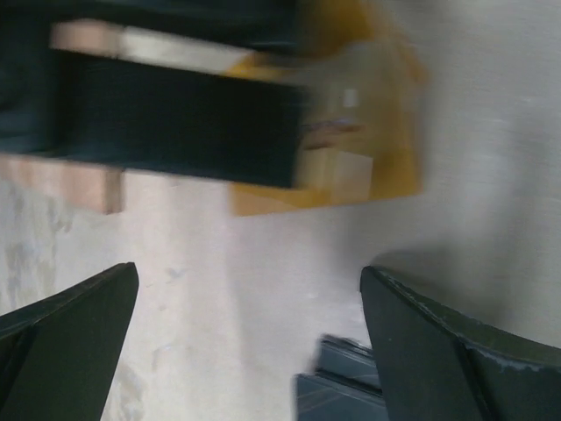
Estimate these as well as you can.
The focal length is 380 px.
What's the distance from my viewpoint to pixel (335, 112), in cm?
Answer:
Its depth is about 14.2 cm.
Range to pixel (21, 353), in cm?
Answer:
It's 7.5 cm away.
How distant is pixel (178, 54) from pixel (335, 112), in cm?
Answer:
Straight line: 10.3 cm.
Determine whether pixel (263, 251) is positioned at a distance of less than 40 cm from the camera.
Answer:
yes
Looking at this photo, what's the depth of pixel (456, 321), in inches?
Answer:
Pixel (456, 321) sits about 3.6 in away.
